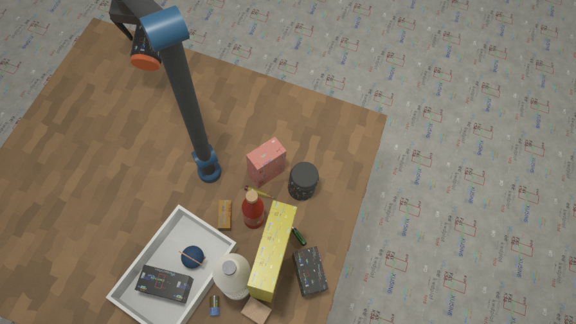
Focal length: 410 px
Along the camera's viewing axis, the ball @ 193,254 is 1.13 m out.
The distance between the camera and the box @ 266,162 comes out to 1.14 m.
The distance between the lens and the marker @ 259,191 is 1.26 m.
